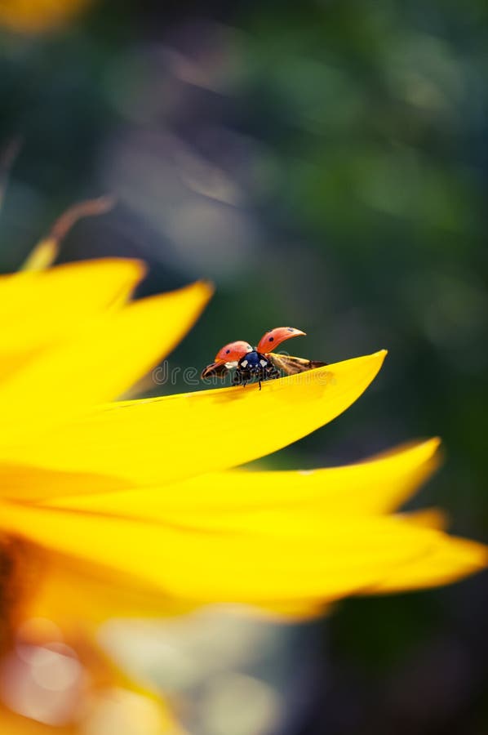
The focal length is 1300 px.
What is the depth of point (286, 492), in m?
0.134
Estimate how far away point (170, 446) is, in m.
0.123
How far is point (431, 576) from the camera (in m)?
0.142
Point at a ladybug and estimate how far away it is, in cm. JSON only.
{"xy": [259, 359], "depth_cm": 13.7}
